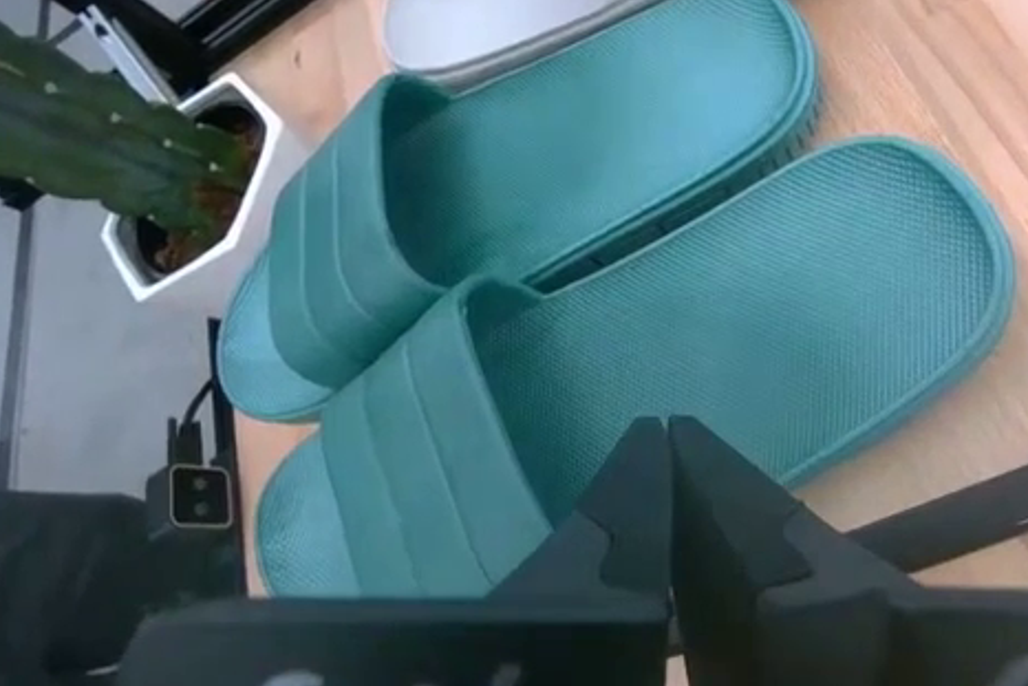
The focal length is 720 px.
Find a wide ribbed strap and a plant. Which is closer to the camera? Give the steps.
Wide ribbed strap: at (349, 294), depth ≈ 23.8 cm
Plant: at (40, 122), depth ≈ 33.4 cm
Compare the depths: 23.8 < 33.4
Closer to the camera: wide ribbed strap
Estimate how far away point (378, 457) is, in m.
0.216
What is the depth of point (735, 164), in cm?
22.9
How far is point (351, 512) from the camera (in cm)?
21.9
